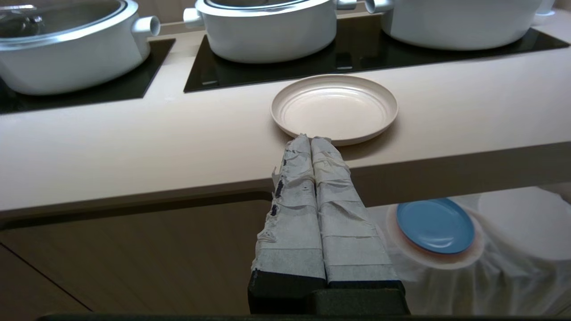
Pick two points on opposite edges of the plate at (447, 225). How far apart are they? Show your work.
Actual span: about 19.7 cm
Endpoints: (402, 231), (472, 223)
Apparent span = sqrt((472 - 402)^2 + (231 - 223)^2) = 70 px
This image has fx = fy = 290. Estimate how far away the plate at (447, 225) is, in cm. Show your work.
Distance = focal length * actual span / apparent span = 290 * 19.7 / 70 = 81.6 cm
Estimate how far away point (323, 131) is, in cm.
44.3
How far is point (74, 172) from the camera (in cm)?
42.8
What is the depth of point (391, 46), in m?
0.672
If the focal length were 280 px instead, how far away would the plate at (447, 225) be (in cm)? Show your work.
Distance = focal length * actual span / apparent span = 280 * 19.7 / 70 = 78.8 cm
